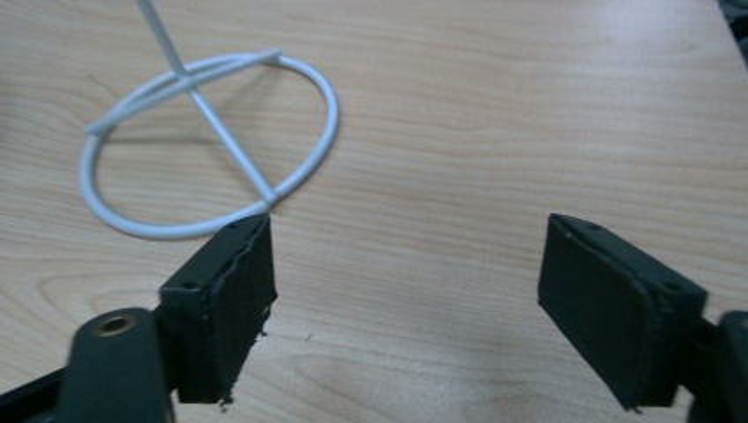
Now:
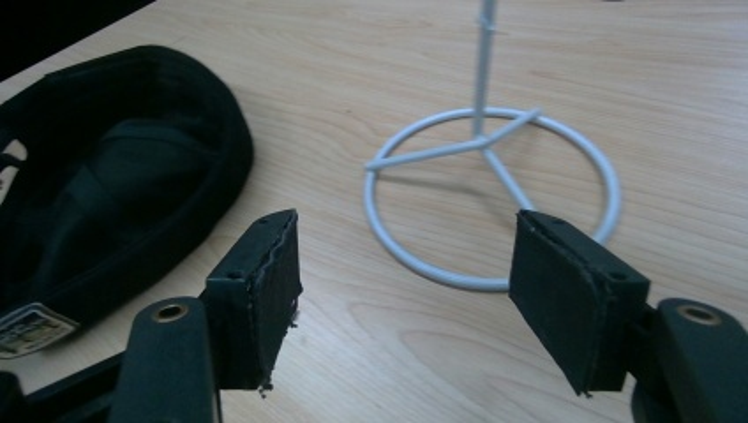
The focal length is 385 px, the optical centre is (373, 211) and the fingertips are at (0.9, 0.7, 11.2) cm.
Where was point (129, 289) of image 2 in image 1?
out of view
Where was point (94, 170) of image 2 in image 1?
out of view
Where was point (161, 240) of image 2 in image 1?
out of view
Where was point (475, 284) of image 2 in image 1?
[182, 232]
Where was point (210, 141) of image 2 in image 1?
out of view
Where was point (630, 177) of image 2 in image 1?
[355, 104]
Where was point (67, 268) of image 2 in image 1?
out of view
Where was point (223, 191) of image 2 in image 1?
out of view
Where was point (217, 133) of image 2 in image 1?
out of view
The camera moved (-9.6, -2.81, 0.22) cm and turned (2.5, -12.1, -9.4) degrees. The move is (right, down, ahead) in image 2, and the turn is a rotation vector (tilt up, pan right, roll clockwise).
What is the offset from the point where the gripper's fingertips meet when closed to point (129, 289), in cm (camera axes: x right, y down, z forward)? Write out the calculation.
Match in image 1: out of view, so can't triangulate
Depth by eye ~ 20.1 cm
Right of the camera ~ -12.9 cm
Down from the camera ~ 4.2 cm
From the fingertips = (right, down, depth) - fingertips = (-12.9, 4.2, 20.1) - (0.9, 0.7, 11.2) = (-13.8, 3.5, 8.9) cm
Between the fingers? no
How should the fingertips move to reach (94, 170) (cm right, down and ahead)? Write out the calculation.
Match in image 1: out of view, so can't triangulate
Depth by eye ~ 21.6 cm
Right of the camera = (x - centre x) * depth / focal length = (94 - 373) * 21.6 / 385 = -15.7 cm
Down from the camera = (y - centre y) * depth / focal length = (170 - 211) * 21.6 / 385 = -2.3 cm
From the fingertips = (right, down, depth) - fingertips = (-15.7, -2.3, 21.6) - (0.9, 0.7, 11.2) = (-16.6, -3.0, 10.4) cm
Between the fingers? no
